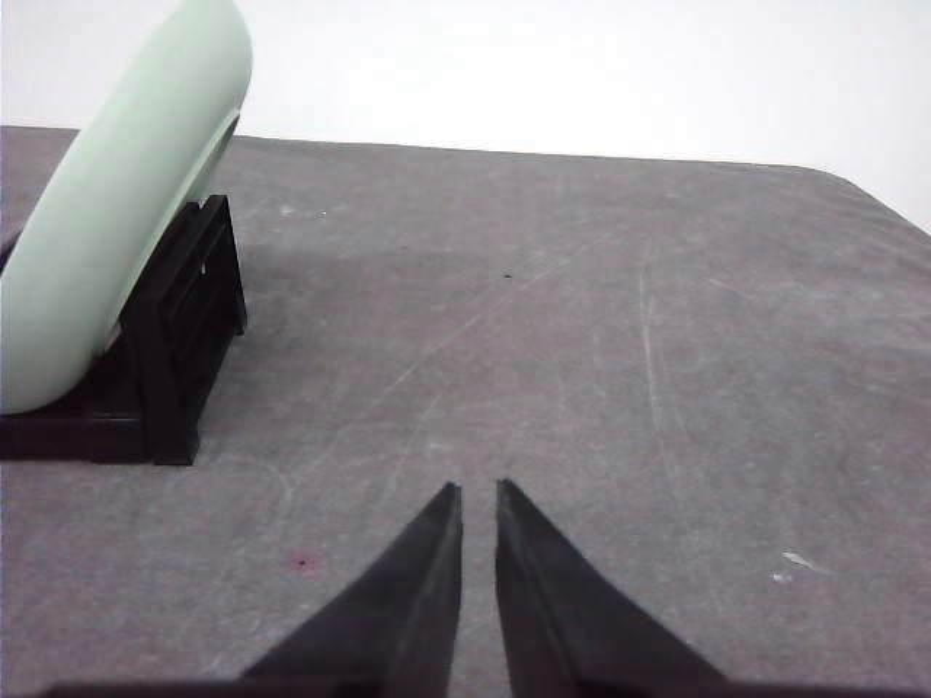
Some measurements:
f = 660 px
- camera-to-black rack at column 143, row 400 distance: 0.268 m
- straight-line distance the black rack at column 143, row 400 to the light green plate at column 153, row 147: 0.108 m
